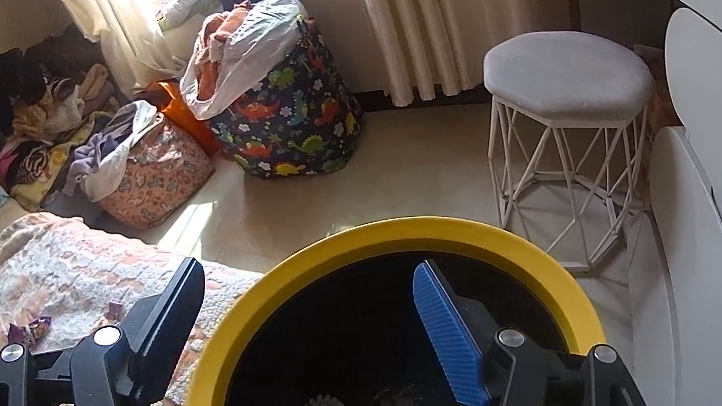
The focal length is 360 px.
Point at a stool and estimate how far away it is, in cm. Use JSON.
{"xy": [564, 80], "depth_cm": 45.4}
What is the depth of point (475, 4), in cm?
92.6
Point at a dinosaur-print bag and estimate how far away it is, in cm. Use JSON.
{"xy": [297, 122], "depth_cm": 110.9}
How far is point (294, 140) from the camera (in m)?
1.15
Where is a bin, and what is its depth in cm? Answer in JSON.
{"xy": [329, 321], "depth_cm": 28.1}
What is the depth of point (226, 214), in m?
1.29
